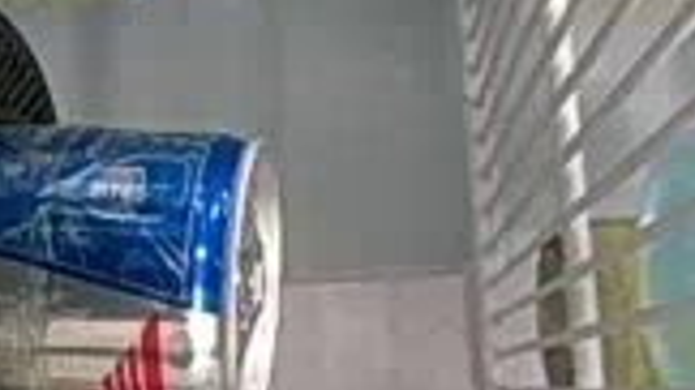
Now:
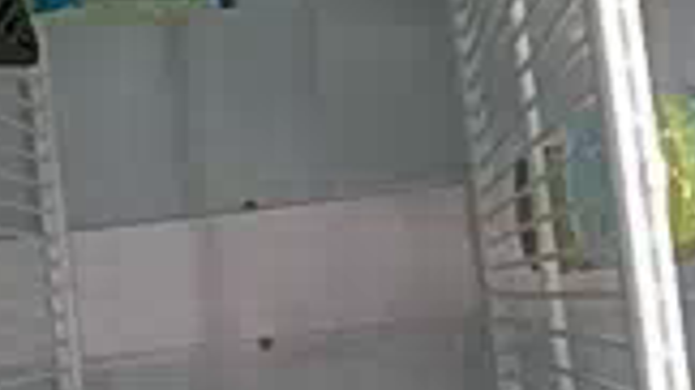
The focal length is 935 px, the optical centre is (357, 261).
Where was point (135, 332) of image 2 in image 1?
out of view
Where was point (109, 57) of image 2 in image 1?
hidden
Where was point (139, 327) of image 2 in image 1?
out of view
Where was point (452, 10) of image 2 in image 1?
[460, 40]
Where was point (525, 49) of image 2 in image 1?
[569, 61]
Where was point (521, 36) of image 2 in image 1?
[563, 41]
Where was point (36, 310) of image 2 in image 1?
out of view
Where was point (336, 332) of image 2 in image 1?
out of view
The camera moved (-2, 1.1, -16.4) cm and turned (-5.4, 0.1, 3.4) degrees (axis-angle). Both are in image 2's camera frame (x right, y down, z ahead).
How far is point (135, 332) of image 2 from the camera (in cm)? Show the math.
Match in image 1: out of view, so can't triangulate
Depth by eye ≈ 61.5 cm
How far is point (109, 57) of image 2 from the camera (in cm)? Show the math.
Match in image 1: hidden, so can't triangulate
Depth by eye ≈ 62.3 cm
